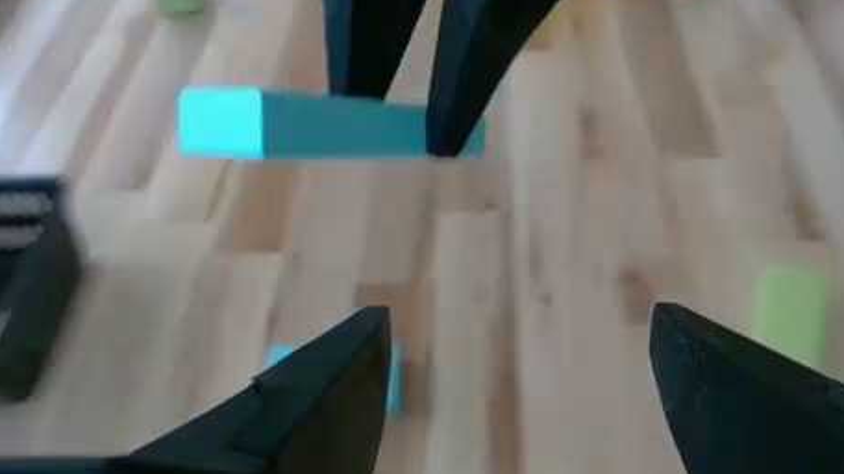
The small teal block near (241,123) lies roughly 7cm from the fingertips.
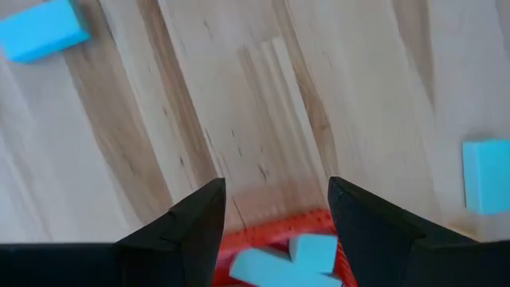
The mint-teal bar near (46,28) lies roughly 22cm from the fingertips.
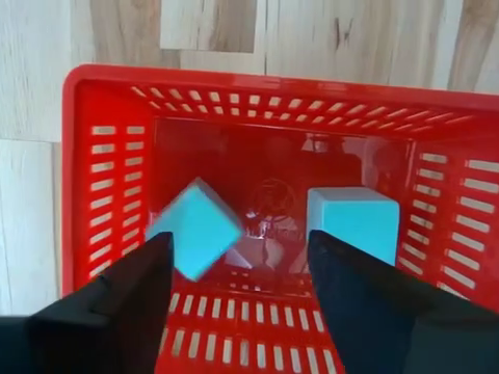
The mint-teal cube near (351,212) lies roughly 5cm from the fingertips.
